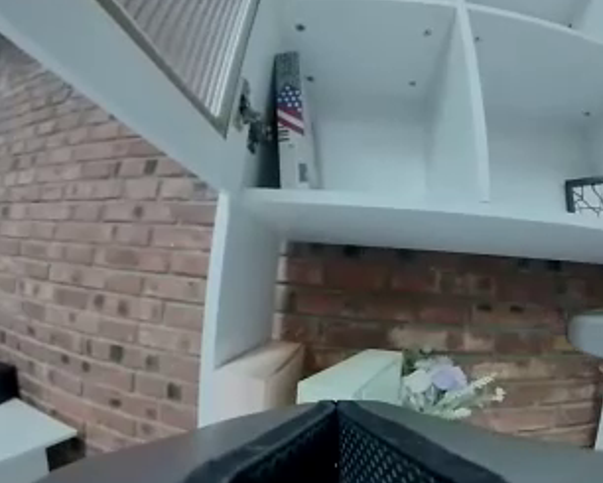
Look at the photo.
What's the distance from my viewpoint to the point at [263, 211]? 14.8 in
Which is farther out, the point at [290, 71] or the point at [446, 353]? the point at [446, 353]
From this vantage point, how far off is the point at [148, 38]? 6.8 in
From this vantage point, how far off is the point at [533, 306]? 20.3 in
Between the point at [263, 211] and the point at [422, 418], what's the distance? 12.5 in
Which object, the point at [422, 418] or the point at [379, 32], has more distance to the camera? the point at [379, 32]
Estimate the true distance between the point at [446, 353] and the point at [148, 38]. 25.5 in
